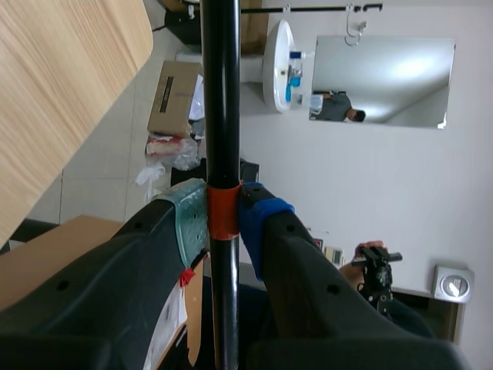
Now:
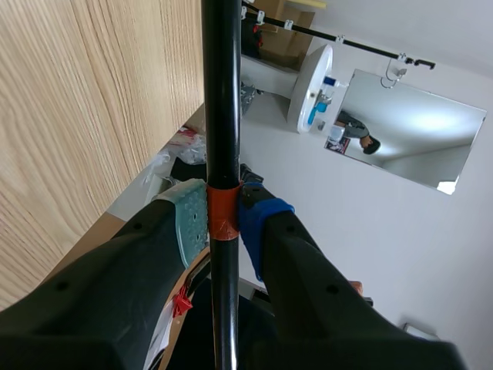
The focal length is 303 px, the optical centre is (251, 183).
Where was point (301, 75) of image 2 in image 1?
[265, 57]
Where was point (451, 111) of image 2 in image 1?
[421, 49]
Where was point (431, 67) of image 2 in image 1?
[380, 8]
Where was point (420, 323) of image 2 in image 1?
[450, 261]
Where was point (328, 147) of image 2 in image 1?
[312, 118]
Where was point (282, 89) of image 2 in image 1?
[251, 75]
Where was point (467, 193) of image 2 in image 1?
[459, 123]
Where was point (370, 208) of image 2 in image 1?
[369, 165]
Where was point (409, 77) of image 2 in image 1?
[370, 28]
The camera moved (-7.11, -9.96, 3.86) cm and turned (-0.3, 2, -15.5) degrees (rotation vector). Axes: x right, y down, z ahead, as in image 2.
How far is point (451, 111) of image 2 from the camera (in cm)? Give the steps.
In image 1: (421, 49)
Lens distortion: small
Without the rotation = (421, 49) rotated by (0.3, -2, 15.5) degrees = (437, 98)
Parallax in x = 437 − 451 = -14 px
Pixels from centre = 437 − 251 = 186 px
Depth = (focal length × move right − pixels from centre × move ahead) / parallax = (303 × (-7.11) − 186 × 3.86) / (-14) = (-2154.33 − 717.96) / (-14) = -2872.29 / (-14) = 205.2 cm
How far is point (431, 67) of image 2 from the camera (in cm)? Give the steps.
In image 1: (380, 8)
Lens distortion: small
Without the rotation = (380, 8) rotated by (0.3, -2, 15.5) degrees = (410, 48)
Parallax in x = 410 − 431 = -21 px
Pixels from centre = 410 − 251 = 159 px
Depth = (focal length × move right − pixels from centre × move ahead) / parallax = (303 × (-7.11) − 159 × 3.86) / (-21) = (-2154.33 − 613.74) / (-21) = -2768.07 / (-21) = 131.8 cm
